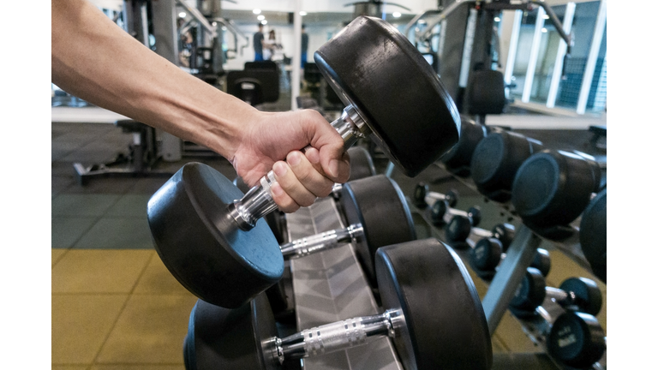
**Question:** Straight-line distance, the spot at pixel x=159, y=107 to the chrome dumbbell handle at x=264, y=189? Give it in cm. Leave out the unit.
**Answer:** 13.6

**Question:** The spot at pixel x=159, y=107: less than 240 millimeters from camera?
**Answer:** no

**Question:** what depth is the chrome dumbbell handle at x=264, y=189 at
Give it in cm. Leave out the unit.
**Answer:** 40.0

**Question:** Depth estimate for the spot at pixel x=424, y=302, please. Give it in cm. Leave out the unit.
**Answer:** 38.3

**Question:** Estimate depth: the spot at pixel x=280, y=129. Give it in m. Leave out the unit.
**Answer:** 0.447

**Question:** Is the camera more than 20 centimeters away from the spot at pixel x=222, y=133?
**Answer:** yes

